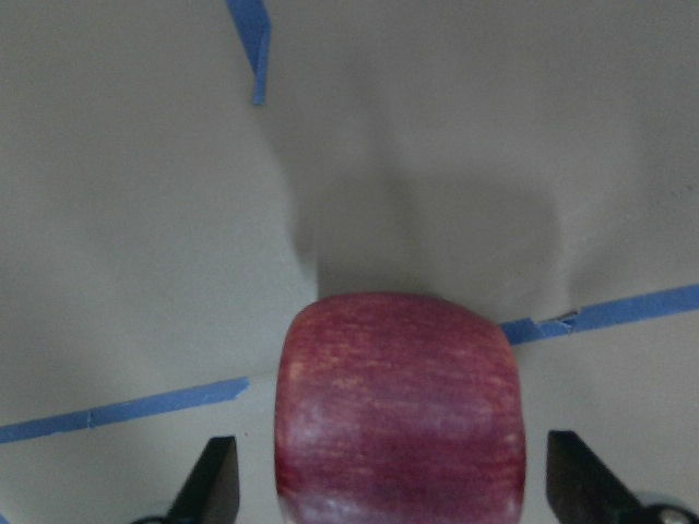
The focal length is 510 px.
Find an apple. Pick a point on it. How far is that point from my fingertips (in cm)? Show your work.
Where the fingertips would meet: pixel (389, 444), depth ≈ 16.0 cm
Apple: pixel (399, 428), depth ≈ 12.4 cm
Forward = object depth - fingertip depth = 12.4 - 16.0 = -3.6 cm
Right of the fingertips ≈ 0.0 cm
Down from the fingertips ≈ -1.7 cm
Straight-line distance = sqrt(forward^2 + right^2 + down^2) = sqrt((-3.6)^2 + 0.0^2 + (-1.7)^2) = 4.0 cm
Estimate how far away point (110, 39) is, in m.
0.146
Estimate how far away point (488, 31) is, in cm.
13.3
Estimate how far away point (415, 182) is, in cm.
15.5
